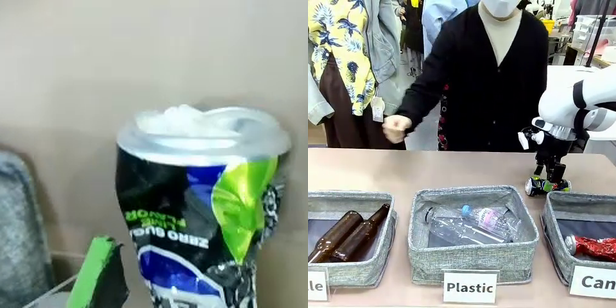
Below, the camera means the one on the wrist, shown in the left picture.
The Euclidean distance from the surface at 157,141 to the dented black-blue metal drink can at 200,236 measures 3.2 cm.
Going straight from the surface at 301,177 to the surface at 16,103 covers 12.9 cm.
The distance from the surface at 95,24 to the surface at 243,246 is 10.6 cm.
